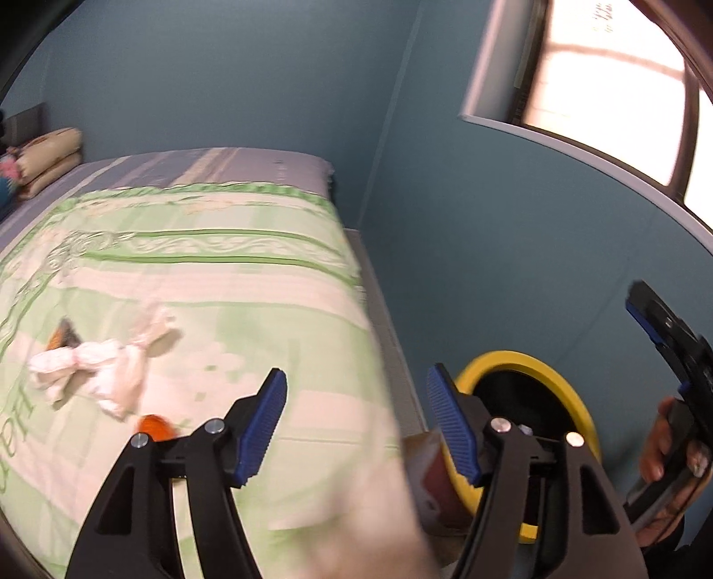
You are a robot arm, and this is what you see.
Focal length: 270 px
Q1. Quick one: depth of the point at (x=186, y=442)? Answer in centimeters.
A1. 6.3 cm

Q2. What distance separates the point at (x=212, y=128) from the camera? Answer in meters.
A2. 1.162 m

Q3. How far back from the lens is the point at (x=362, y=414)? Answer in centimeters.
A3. 26.2 cm

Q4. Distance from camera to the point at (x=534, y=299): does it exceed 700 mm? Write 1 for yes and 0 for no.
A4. 0

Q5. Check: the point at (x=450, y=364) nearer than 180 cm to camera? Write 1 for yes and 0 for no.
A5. 1

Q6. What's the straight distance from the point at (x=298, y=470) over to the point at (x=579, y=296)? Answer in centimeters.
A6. 48.7 cm

